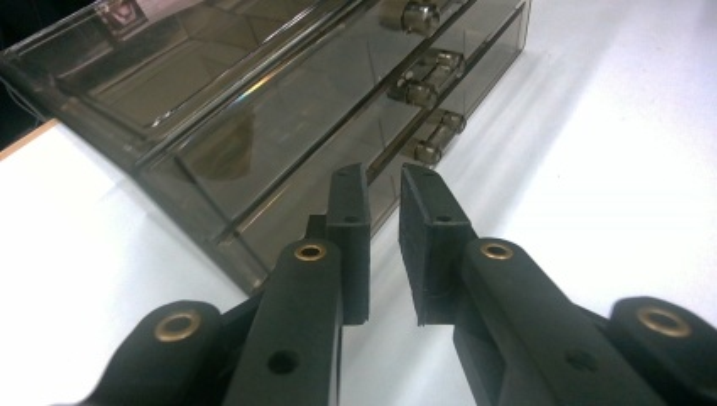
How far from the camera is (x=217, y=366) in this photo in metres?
0.06

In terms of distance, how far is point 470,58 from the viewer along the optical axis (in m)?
0.19

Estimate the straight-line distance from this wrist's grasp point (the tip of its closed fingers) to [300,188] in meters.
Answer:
0.03

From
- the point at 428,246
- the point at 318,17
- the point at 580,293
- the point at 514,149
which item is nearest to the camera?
the point at 428,246

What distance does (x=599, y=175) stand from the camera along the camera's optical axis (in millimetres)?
179

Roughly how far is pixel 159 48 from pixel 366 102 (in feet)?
0.41

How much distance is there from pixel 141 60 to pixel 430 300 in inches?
7.34

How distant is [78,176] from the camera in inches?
10.29

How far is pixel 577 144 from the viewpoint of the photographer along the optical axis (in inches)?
7.61

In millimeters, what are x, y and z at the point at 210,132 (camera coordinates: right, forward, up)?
(-36, 89, 17)

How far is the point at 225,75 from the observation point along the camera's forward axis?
9.8 cm

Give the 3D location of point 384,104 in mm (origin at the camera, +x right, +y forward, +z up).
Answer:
(10, 145, 39)

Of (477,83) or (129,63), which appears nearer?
(129,63)

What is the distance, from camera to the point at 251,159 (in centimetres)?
10.3

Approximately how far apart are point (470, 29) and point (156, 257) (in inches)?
7.98

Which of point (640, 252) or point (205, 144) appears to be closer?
point (205, 144)

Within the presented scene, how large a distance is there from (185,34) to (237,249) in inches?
5.72

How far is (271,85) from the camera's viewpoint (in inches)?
3.84

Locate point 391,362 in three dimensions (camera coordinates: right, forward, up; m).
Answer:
(0.013, 0.143, -0.062)

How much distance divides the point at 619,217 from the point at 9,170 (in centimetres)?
41.1

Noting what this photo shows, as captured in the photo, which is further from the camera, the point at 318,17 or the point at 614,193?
the point at 614,193

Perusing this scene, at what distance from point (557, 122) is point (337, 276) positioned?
19.2cm

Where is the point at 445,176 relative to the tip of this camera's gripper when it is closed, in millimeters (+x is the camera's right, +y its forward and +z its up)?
(37, 85, 16)

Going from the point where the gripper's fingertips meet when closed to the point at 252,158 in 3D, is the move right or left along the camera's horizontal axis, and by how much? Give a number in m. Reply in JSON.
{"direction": "left", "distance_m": 0.039}

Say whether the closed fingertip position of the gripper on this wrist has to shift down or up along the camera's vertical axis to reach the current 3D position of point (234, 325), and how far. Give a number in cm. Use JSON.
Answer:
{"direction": "down", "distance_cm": 1.9}

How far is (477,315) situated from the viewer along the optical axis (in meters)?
0.07

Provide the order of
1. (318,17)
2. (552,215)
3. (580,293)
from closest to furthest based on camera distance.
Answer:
(318,17)
(580,293)
(552,215)
